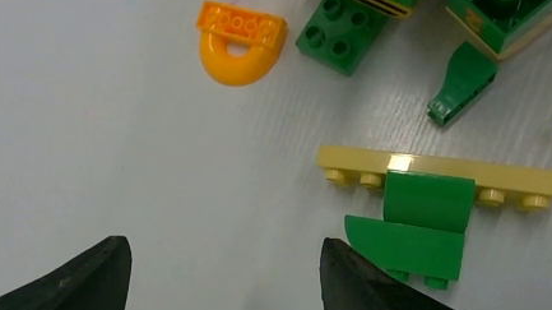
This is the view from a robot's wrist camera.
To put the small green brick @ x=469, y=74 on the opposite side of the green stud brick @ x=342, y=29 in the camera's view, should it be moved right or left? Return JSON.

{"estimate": "left"}

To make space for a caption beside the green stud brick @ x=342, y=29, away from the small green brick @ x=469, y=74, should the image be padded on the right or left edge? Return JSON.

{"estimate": "left"}

